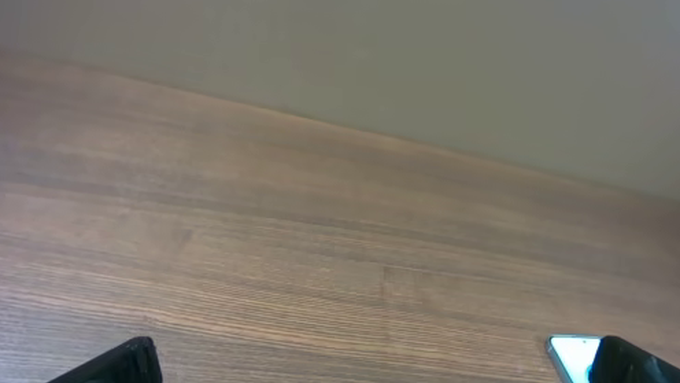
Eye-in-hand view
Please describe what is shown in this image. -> The image shows a brown wood-grained surface against a plain grey background, with two dark gripper fingers at the lower edge and a flat object with a bright, whitish face partly visible beside the right finger.
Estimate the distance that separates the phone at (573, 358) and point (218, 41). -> 52.4 cm
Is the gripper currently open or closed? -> The gripper is open.
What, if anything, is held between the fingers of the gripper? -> Nothing visible
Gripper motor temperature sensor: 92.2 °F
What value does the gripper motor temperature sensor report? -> 92.2 °F
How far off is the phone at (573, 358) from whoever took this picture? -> 33.3 cm
